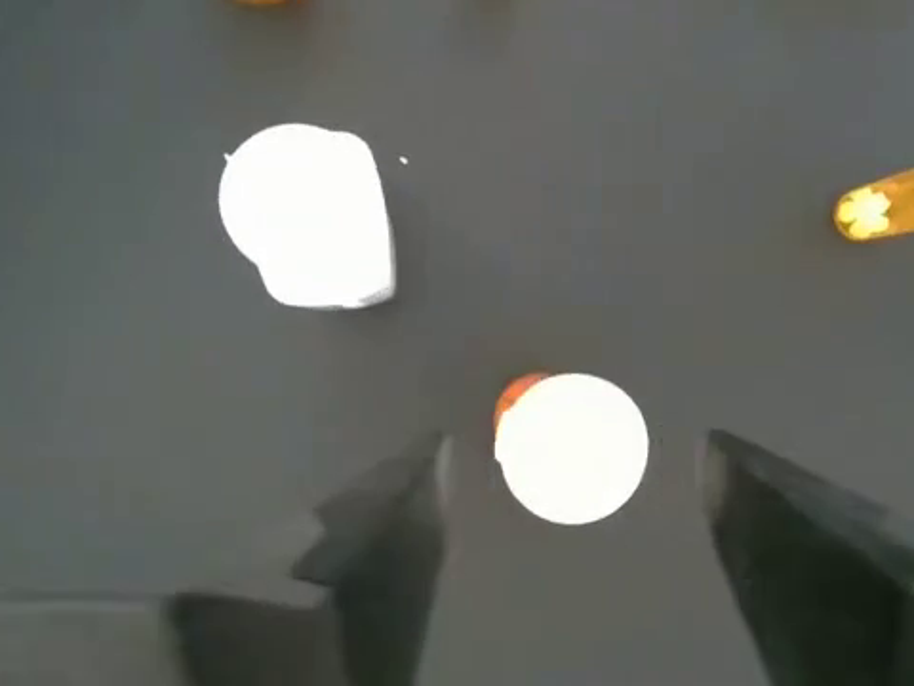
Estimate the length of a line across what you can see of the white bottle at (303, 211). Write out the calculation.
Real span ≈ 4.8 cm
Opposite edges: (291, 125), (318, 308)
Span in the image = sqrt((318 - 291)^2 + (308 - 125)^2) = 185 px
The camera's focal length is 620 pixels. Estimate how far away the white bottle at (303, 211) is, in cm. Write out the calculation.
Distance = focal length * real span / span in the image = 620 * 4.8 / 185 = 16.1 cm
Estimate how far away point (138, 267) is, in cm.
22.5
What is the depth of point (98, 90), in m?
0.222
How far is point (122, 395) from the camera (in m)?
0.225
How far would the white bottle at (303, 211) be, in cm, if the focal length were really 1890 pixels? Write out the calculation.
Distance = focal length * real span / span in the image = 1890 * 4.8 / 185 = 49.0 cm
